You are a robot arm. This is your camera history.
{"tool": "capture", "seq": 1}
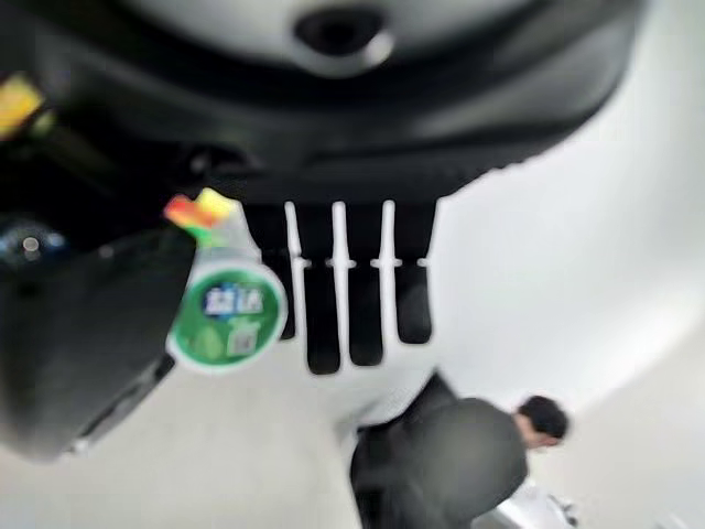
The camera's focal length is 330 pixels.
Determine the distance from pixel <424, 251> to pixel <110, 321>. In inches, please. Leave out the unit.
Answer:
4.2
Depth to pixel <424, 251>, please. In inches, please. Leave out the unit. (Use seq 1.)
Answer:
5.3
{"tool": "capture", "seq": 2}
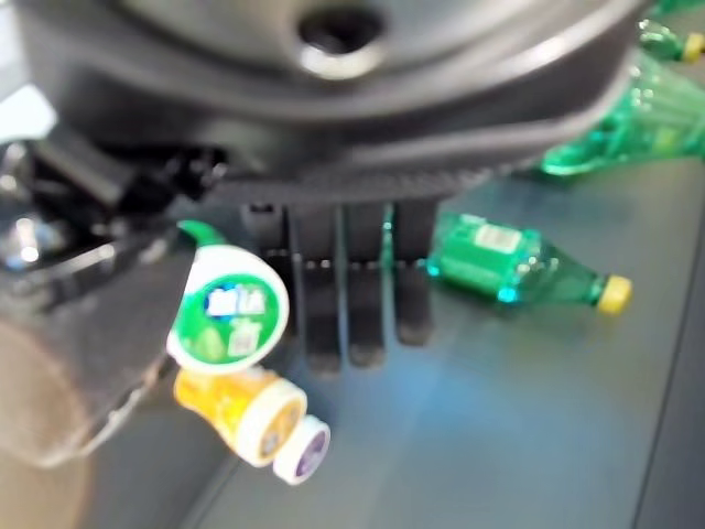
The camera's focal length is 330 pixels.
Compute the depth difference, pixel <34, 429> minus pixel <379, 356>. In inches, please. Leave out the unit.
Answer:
-2.0
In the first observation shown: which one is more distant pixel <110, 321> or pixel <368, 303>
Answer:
pixel <368, 303>
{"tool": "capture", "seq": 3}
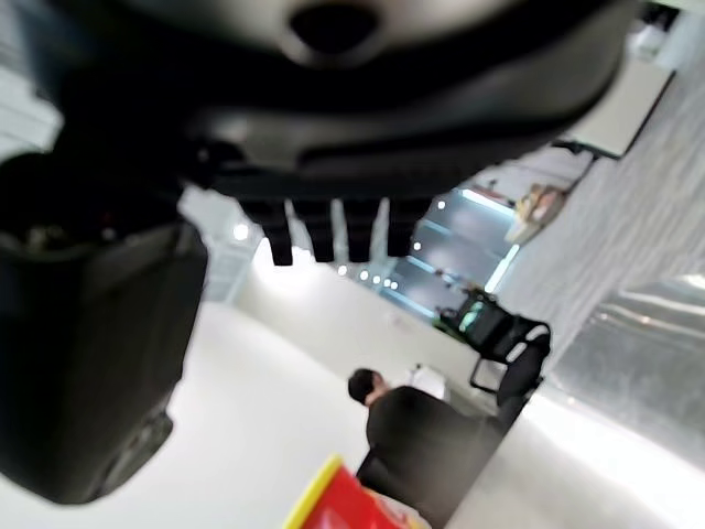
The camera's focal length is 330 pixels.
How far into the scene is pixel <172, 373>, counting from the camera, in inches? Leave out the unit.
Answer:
3.0
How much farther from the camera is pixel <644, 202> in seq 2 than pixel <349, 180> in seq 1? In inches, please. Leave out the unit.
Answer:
13.8
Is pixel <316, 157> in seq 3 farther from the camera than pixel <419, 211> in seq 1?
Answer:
No.
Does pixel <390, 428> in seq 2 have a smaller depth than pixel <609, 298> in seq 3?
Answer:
Yes.
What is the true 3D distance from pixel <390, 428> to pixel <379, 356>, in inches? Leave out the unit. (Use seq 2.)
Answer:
8.7
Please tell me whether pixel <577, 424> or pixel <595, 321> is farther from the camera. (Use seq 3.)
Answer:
pixel <595, 321>
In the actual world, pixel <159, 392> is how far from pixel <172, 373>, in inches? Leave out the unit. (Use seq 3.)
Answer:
0.2
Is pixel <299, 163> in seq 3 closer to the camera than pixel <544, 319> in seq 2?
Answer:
Yes.
